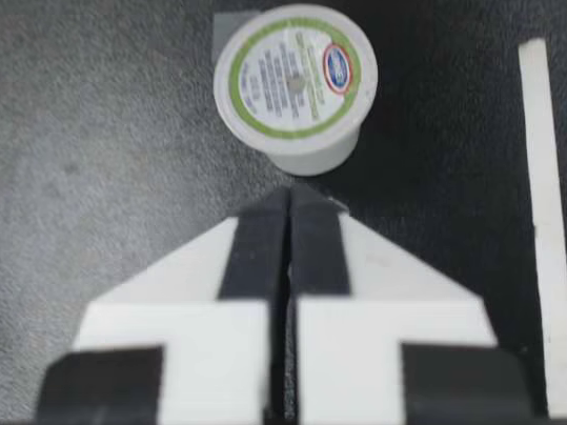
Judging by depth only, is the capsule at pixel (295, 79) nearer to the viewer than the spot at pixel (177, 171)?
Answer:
Yes
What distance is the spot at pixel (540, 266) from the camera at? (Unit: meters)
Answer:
0.217 meters
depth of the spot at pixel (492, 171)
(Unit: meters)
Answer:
0.228 meters
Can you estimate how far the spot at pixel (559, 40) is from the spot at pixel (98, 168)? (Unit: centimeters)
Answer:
17.4 centimeters
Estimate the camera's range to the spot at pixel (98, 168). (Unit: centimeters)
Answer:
25.3 centimeters
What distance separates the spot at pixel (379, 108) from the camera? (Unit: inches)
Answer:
9.5 inches
